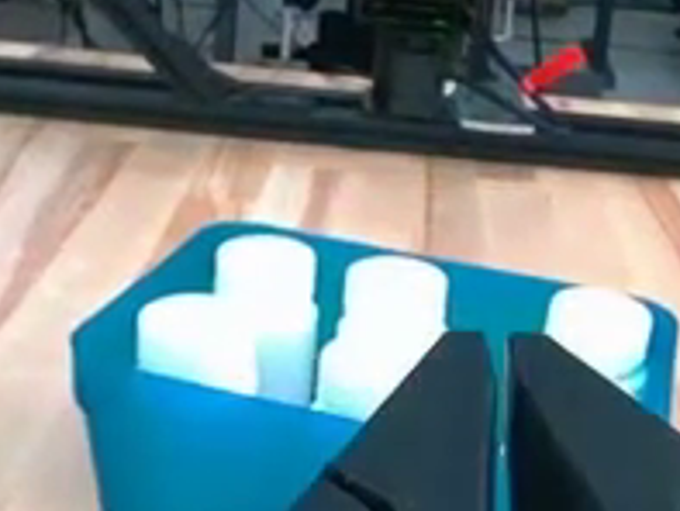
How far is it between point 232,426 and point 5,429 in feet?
0.43

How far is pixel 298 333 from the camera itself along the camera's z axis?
372 millimetres

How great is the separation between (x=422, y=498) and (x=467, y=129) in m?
0.69

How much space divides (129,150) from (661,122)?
370mm

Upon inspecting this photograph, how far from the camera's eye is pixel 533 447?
0.291ft

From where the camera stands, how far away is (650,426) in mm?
83

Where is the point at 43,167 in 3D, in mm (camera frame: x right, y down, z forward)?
(-178, -54, 690)

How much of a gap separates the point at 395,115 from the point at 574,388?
68.4 centimetres

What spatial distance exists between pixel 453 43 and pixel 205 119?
177 mm

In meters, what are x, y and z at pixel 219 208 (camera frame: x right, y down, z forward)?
(-0.068, -0.028, 0.650)

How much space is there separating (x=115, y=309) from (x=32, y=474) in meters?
0.08

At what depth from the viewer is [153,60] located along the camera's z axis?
760 millimetres

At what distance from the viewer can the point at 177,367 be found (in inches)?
14.12

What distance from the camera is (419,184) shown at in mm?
711

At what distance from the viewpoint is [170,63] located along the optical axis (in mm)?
759

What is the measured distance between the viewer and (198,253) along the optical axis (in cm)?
41.1

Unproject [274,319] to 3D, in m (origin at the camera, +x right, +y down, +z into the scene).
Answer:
(-0.021, 0.020, 0.368)

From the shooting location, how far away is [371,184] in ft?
2.31
